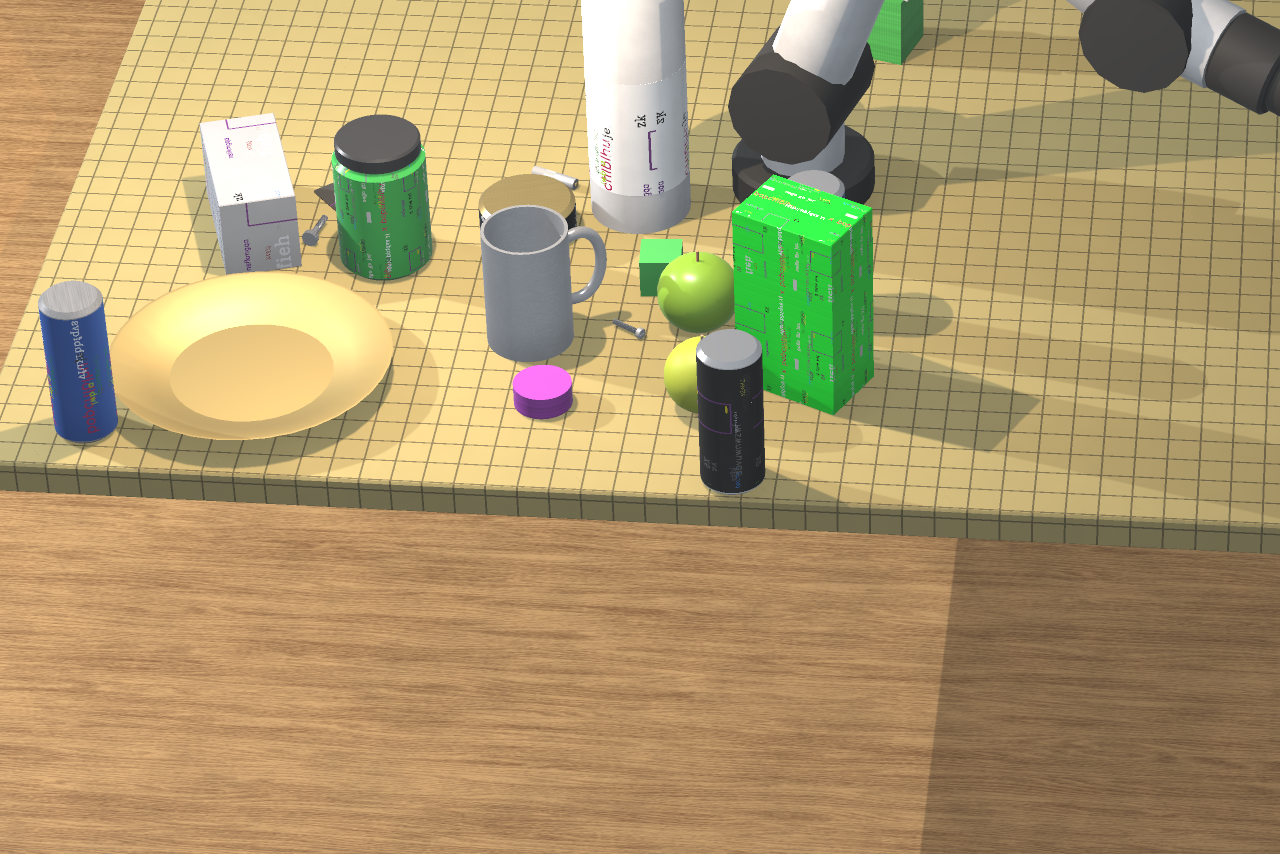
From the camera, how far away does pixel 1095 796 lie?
4.51 meters

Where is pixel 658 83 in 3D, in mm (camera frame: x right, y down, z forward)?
(16, -295, 4132)

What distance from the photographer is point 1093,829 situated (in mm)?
4477

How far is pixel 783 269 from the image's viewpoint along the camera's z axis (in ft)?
12.93

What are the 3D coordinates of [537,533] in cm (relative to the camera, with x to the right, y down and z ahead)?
(-10.4, 10.8, 486.3)

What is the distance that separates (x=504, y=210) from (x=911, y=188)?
1.341 feet

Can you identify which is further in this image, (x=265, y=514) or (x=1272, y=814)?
(x=265, y=514)

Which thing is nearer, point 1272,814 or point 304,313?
point 304,313

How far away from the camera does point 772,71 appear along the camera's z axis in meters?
4.14

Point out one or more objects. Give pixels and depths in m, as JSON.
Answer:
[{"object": "cube", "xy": [656, 262], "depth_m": 4.122}, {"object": "jar", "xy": [381, 197], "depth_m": 4.118}]

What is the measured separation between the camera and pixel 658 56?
4116 mm

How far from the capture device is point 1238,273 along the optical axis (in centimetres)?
414.0

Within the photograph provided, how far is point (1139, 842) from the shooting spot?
14.633 feet

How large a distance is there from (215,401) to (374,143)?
0.27 m

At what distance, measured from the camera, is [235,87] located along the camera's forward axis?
4434 mm

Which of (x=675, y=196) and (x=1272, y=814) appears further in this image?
(x=1272, y=814)

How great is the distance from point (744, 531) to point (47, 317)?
111.3 centimetres

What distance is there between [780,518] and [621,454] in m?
0.15
